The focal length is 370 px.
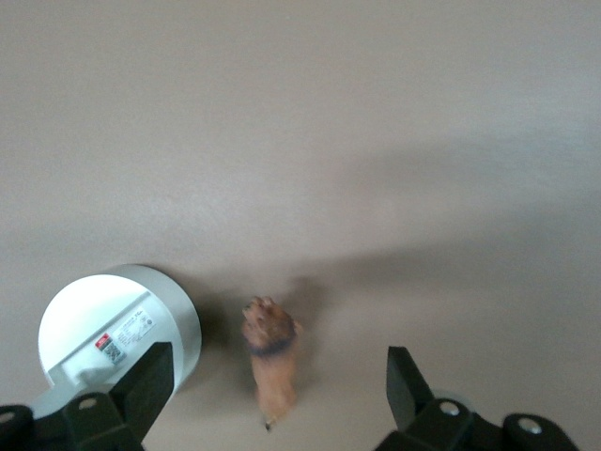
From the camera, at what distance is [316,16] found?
270mm

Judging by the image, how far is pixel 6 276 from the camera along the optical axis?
313 mm

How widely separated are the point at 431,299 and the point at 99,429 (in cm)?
24.5

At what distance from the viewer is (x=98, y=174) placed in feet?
0.97

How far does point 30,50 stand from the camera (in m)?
0.29

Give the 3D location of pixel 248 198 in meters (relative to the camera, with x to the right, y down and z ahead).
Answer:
(-0.043, -0.024, 0.288)

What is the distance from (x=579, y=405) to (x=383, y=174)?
23.6 cm

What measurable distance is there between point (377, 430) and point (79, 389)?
23.7 centimetres

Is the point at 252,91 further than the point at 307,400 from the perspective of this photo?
No

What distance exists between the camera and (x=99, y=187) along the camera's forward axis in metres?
0.30

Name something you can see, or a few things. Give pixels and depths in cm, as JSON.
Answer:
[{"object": "brown tabletop", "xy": [300, 141], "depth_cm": 28.0}, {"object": "small reddish-brown lion statue", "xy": [270, 363], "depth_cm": 23.2}, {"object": "white round disc", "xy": [123, 324], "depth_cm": 27.1}]

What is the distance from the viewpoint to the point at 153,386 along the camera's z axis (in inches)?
5.18

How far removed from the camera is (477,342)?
28.3cm

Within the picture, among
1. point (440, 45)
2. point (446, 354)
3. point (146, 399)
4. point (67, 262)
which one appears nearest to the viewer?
point (146, 399)

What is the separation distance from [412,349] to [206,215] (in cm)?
19.6

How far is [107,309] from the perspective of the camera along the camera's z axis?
0.27 metres

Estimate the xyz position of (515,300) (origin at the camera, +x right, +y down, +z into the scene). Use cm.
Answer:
(16.3, 5.4, 27.7)
